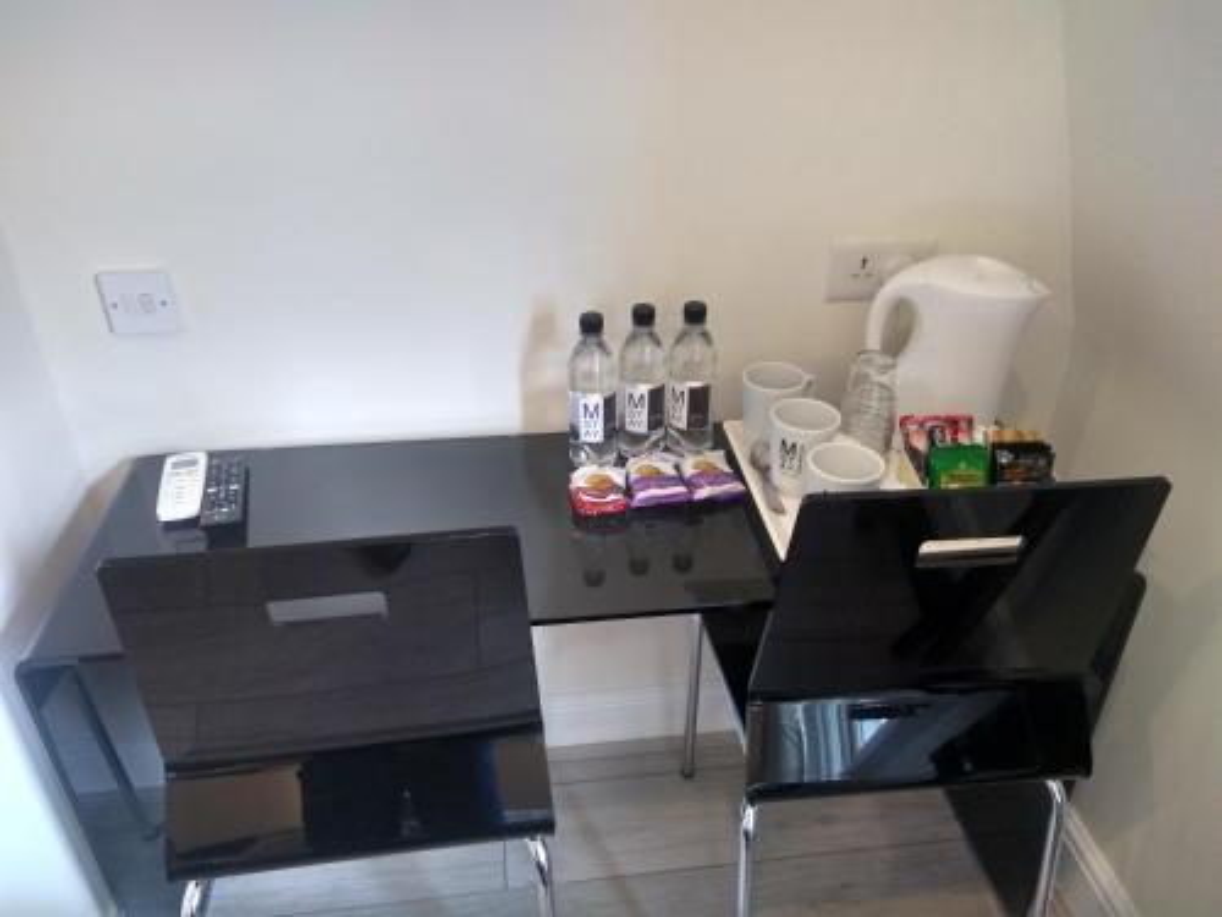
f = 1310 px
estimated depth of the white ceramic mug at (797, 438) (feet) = 5.2
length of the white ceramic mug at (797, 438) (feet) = 0.4
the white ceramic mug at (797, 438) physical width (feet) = 0.2
